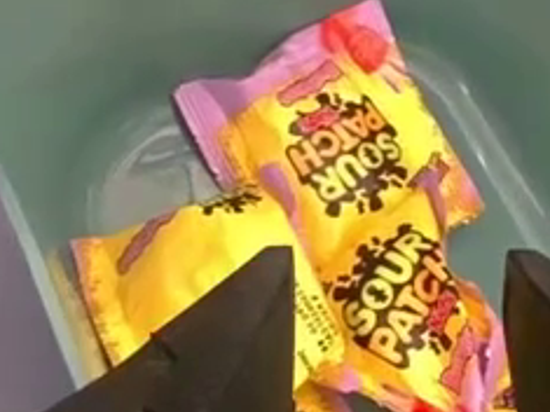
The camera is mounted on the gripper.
Camera distance of pixel (303, 385)? Tell me briefly.
Answer: About 21.0 cm.
Is pixel (10, 204) more remote from the camera than pixel (298, 148)?
Answer: No.
Estimate the distance from the camera to pixel (202, 221). Tell me briefly.
Answer: Roughly 20.9 cm.
please estimate depth for pixel (548, 366)
Tell me briefly.
Answer: Somewhere near 8.7 cm.
Which of pixel (499, 134) or pixel (92, 270) is the shorter distance from the camera? Answer in a sentence.
Answer: Pixel (92, 270) is closest.
